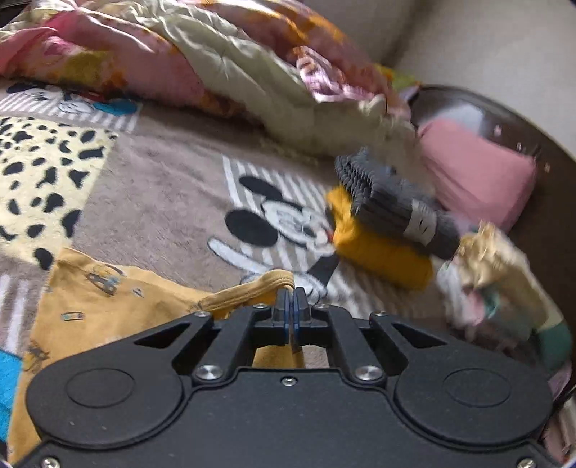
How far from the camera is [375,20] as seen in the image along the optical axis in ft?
4.078

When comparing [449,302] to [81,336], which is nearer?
[81,336]

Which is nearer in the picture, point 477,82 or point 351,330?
point 351,330

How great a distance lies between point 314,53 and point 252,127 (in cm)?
27.3

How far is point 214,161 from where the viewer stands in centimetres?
39.1

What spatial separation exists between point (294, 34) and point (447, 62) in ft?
3.500

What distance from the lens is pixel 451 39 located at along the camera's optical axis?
1035 millimetres

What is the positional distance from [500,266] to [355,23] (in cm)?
161.9

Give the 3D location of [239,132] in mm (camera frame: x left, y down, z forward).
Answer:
(102, -202, 515)

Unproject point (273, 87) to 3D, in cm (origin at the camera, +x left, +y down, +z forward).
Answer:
(3.5, -30.1, 50.3)

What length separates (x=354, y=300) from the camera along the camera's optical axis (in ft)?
1.016

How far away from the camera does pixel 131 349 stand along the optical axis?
0.063 meters

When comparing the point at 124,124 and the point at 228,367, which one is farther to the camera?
the point at 124,124

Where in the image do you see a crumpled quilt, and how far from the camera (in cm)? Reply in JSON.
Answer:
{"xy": [187, 54], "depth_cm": 41.2}

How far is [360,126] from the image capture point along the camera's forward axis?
0.573 metres

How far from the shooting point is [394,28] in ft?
4.263

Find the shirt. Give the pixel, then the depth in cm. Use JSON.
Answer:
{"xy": [108, 306], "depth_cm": 16.5}

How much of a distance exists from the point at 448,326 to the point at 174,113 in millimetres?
626

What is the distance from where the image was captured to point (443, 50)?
109.4 cm
